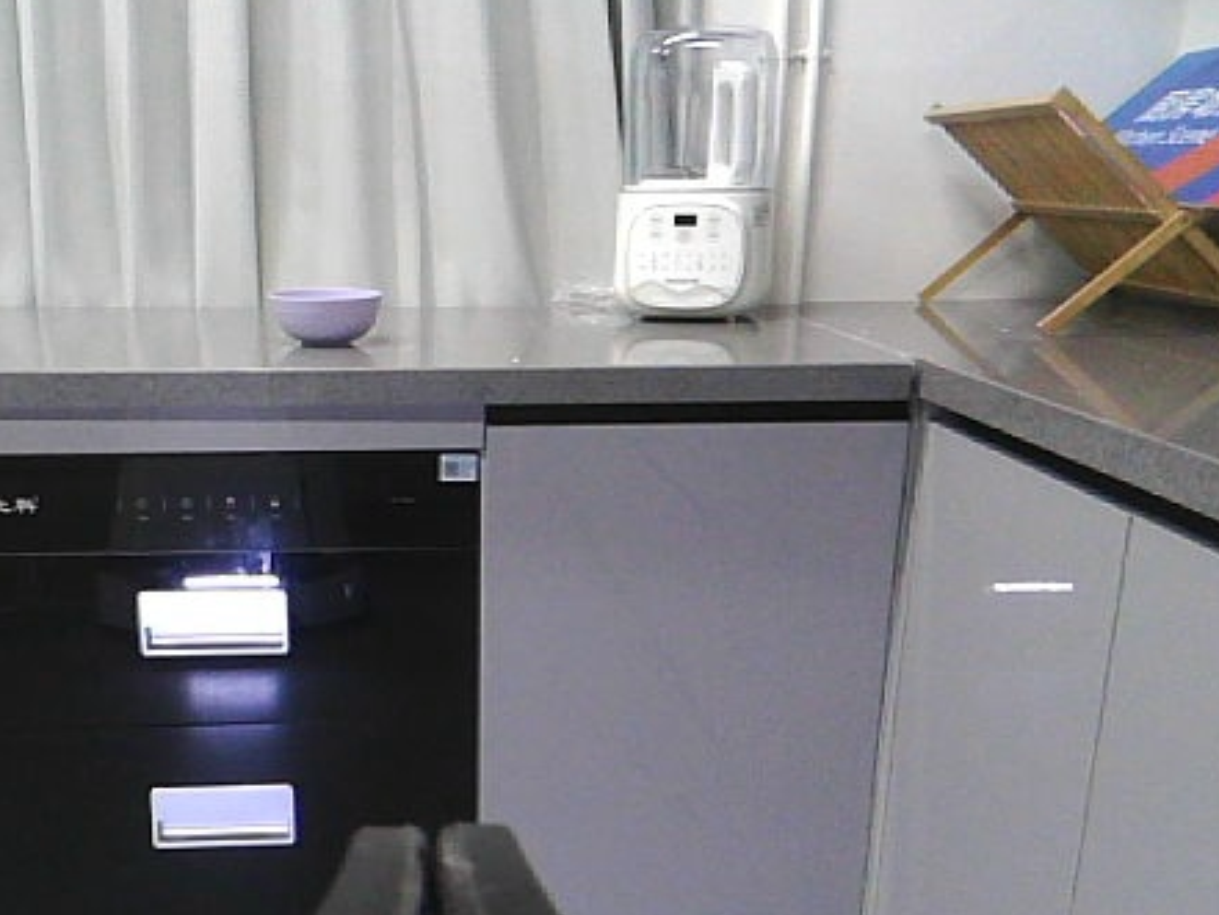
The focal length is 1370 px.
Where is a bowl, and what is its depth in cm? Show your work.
Position in the image: (322, 316)
Edge pixels: (277, 317), (374, 317)
Size in pixels = 374 - 277 = 97 px
True size ≈ 11.0 cm
Distance = focal length * true size / size in pixels = 1370 * 11.0 / 97 = 155.4 cm
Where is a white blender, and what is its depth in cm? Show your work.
Position in the image: (703, 87)
Edge pixels: (690, 315), (703, 31)
Size in pixels = sqrt((703 - 690)^2 + (315 - 31)^2) = 284 px
True size ≈ 37.4 cm
Distance = focal length * true size / size in pixels = 1370 * 37.4 / 284 = 180.4 cm
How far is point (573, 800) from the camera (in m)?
1.605
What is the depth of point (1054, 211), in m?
1.840
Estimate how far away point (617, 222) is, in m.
1.829
